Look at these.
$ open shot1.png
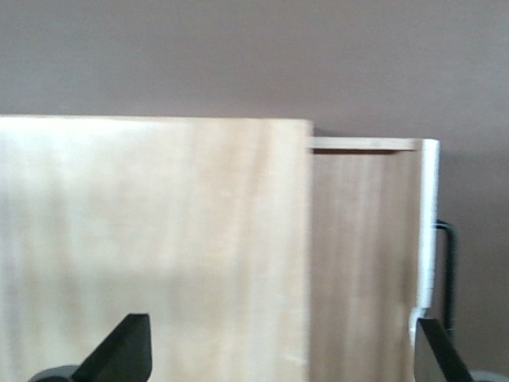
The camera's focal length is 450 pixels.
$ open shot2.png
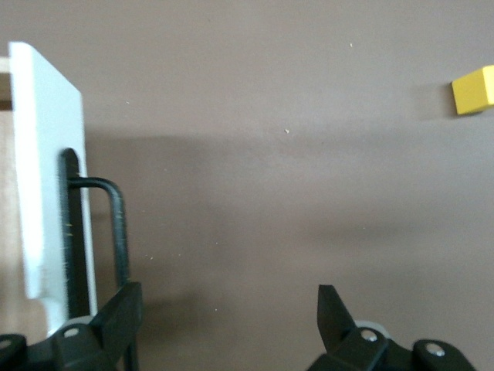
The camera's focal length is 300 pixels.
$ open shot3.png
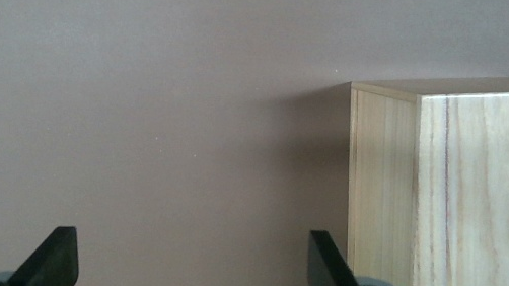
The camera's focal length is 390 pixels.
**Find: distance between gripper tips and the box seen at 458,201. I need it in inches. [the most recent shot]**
around 14.9 inches

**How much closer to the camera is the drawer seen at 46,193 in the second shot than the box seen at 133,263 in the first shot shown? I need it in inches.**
6.7 inches

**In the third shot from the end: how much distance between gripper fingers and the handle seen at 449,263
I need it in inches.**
around 17.4 inches

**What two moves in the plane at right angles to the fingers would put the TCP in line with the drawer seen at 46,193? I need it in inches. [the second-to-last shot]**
left: 4.1 inches / up: 2.3 inches

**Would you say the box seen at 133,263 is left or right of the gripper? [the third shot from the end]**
left

